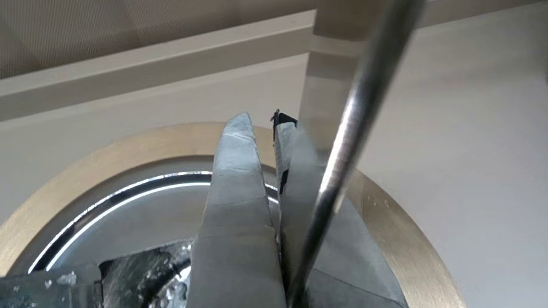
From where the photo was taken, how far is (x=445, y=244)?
246mm

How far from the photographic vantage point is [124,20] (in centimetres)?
25.2

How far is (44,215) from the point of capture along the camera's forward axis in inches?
9.11

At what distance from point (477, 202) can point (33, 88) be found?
0.30 m

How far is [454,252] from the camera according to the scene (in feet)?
0.80

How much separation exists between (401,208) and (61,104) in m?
0.25

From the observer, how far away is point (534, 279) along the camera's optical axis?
9.42 inches

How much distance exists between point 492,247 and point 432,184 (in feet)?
0.16

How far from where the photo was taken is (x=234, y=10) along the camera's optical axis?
0.27 m

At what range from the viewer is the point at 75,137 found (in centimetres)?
26.8

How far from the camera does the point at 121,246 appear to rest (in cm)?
22.9

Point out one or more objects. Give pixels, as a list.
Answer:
- slanted ladle handle (361, 107)

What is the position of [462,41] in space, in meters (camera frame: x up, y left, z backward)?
(0.085, -0.140, -0.304)

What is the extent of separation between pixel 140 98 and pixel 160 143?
4.8cm

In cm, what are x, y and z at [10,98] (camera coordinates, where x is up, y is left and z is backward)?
(3.9, 18.4, -25.4)
